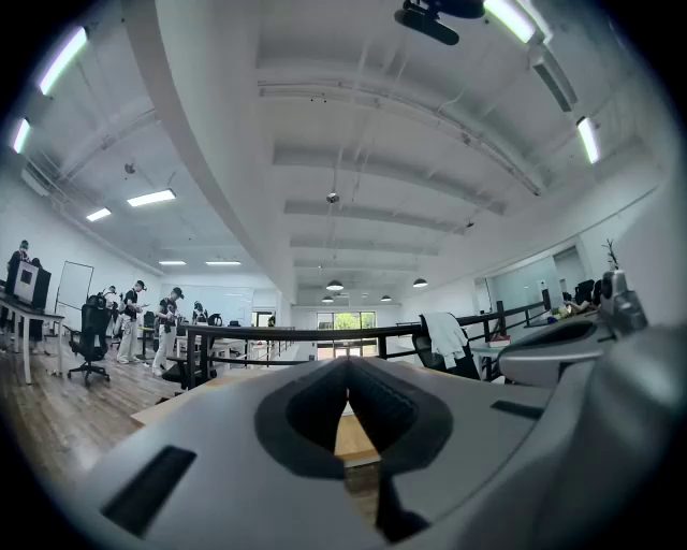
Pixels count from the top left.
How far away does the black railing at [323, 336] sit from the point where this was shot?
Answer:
The black railing at [323, 336] sits about 112.3 centimeters away.
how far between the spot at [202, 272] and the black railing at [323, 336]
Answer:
It comes to 603.0 centimeters.
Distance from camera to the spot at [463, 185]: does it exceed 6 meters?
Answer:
Nope.
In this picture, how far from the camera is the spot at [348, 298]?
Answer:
614.7 centimeters.
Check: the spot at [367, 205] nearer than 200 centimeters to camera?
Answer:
Nope.
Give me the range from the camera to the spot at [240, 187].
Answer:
152.1 centimeters.
